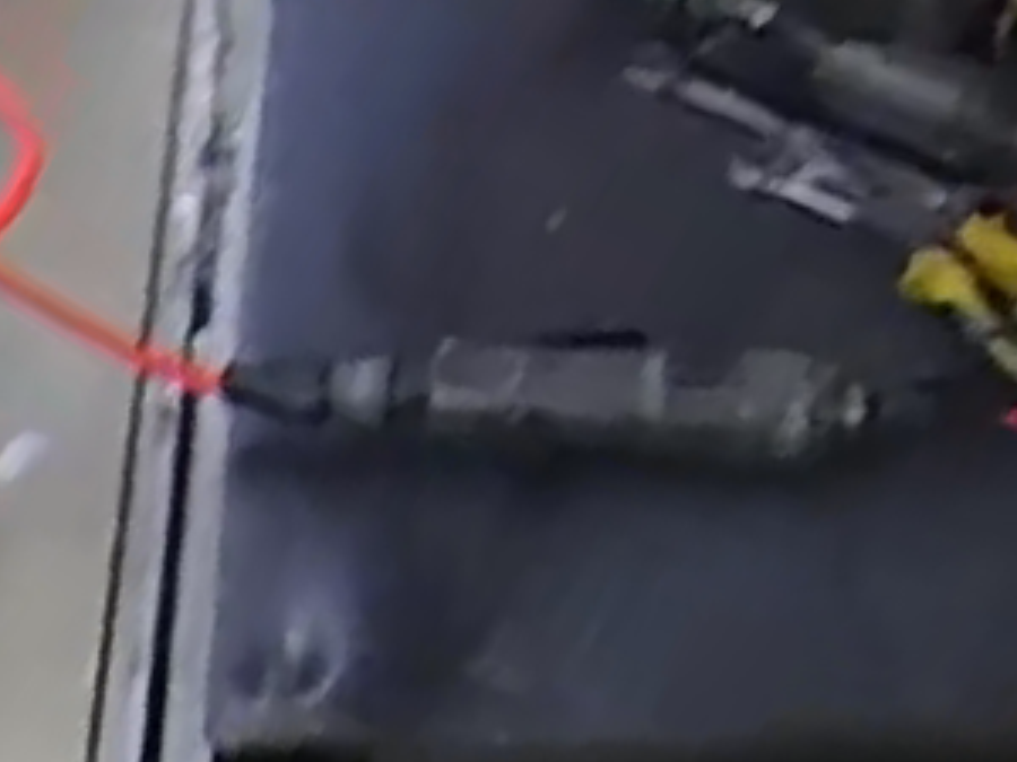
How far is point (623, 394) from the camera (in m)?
0.732
